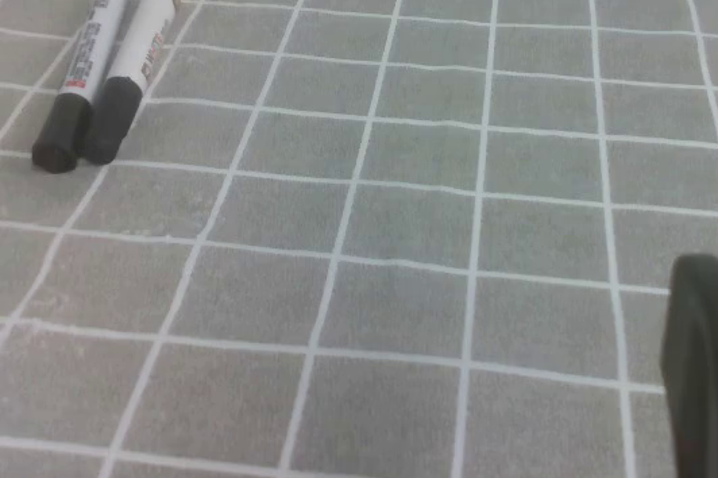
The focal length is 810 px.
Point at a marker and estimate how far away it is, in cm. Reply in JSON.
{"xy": [127, 84], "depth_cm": 33.3}
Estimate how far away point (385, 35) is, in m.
0.382
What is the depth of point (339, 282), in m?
0.275
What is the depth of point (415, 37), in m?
0.382
